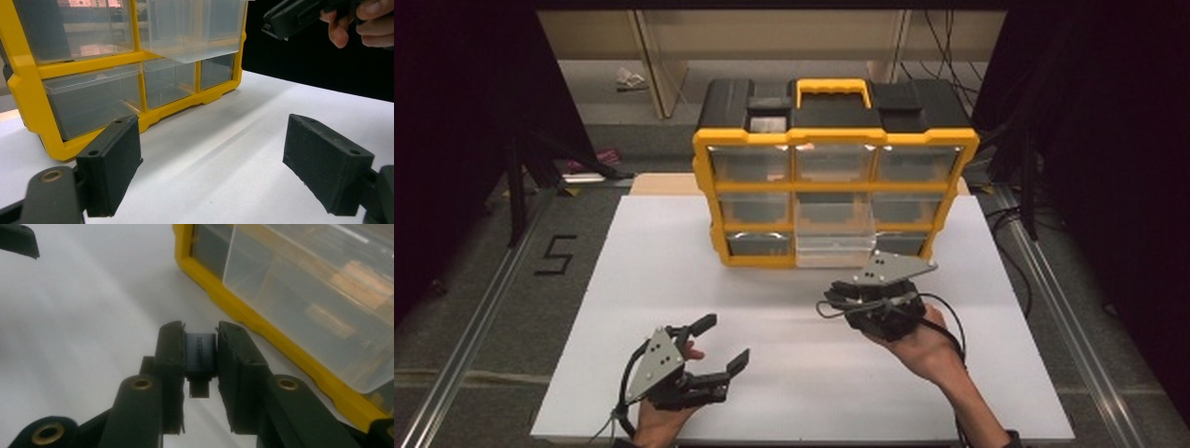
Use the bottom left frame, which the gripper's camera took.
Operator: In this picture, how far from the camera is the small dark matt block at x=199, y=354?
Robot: Roughly 88 millimeters.
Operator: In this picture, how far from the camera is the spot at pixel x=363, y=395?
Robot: Roughly 256 millimeters.
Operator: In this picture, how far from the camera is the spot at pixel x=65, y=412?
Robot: Roughly 236 millimeters.
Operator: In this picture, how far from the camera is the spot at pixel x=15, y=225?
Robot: Roughly 184 millimeters.
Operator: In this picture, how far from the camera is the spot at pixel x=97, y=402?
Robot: Roughly 246 millimeters.
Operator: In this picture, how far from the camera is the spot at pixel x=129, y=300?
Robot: Roughly 324 millimeters.
